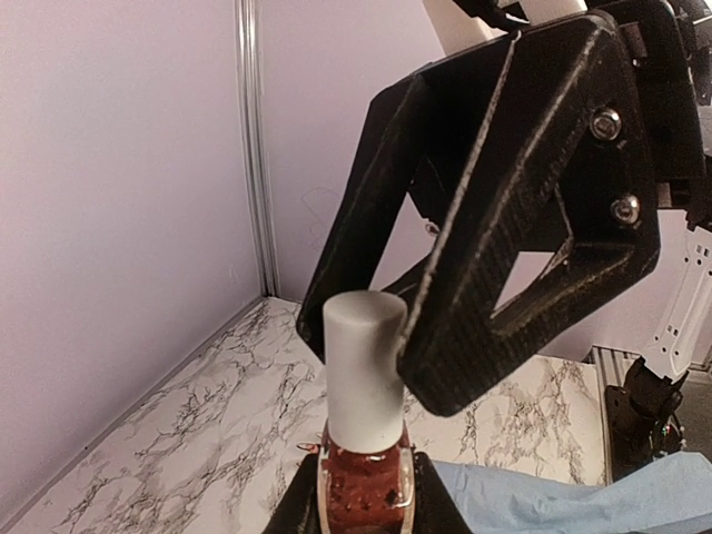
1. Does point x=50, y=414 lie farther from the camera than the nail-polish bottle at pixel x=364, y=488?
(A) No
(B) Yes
B
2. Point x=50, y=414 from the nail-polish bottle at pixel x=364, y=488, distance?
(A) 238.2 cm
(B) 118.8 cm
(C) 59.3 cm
C
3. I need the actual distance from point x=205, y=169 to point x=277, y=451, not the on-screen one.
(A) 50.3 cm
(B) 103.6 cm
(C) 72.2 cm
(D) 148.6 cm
A
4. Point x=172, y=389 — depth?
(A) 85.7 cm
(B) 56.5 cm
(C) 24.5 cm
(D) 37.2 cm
B
